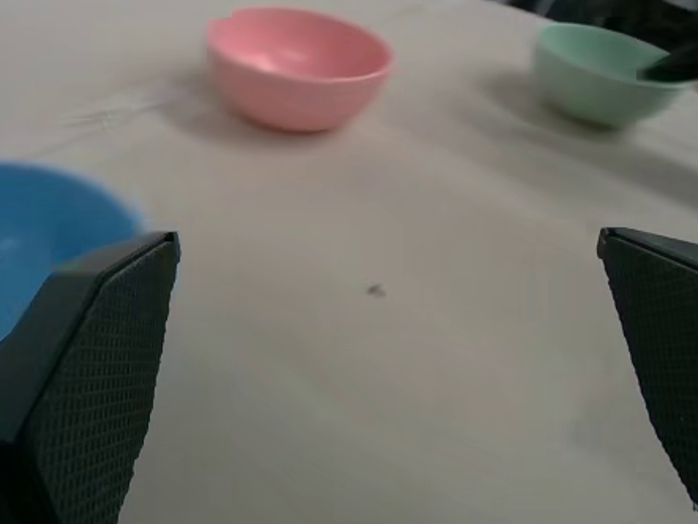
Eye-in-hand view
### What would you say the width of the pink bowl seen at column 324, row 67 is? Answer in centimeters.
I'd estimate 11.1 cm.

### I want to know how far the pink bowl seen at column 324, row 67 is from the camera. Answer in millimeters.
Maybe 486 mm.

